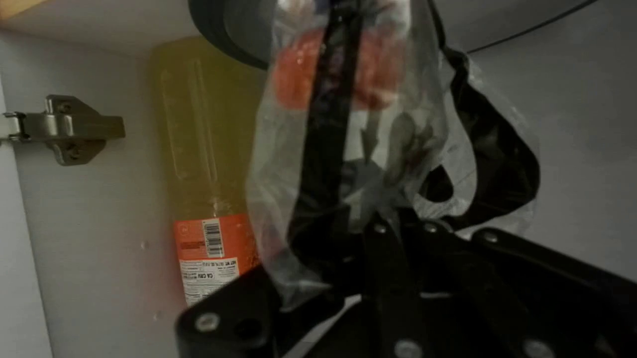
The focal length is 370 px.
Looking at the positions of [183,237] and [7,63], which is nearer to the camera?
[7,63]

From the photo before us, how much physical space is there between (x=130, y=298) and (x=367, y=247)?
0.872ft

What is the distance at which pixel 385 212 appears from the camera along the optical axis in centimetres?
13.4

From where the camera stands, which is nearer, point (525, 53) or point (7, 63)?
point (7, 63)

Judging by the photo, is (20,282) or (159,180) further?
(159,180)

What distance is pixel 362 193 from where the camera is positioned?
0.12 m

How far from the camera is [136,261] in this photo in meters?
0.31

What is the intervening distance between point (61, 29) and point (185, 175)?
129 mm

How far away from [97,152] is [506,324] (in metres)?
0.30

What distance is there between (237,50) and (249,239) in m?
0.15

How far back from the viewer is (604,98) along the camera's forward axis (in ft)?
1.04

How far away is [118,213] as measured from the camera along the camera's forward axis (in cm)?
29.9

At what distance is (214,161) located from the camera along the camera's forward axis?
11.87 inches

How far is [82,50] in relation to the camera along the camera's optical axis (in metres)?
0.28

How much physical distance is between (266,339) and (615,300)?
0.09 m

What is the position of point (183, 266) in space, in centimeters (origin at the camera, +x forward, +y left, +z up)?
(31.1, 11.7, -7.3)

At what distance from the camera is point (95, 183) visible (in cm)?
28.3

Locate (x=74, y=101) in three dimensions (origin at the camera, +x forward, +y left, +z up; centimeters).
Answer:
(27.0, 18.2, 5.8)

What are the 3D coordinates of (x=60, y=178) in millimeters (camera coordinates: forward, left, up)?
(261, 185, 2)

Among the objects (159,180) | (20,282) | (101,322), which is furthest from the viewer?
(159,180)

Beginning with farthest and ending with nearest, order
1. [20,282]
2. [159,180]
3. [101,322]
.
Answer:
[159,180]
[101,322]
[20,282]

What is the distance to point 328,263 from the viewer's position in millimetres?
117

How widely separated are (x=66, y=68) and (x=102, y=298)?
6.88 inches
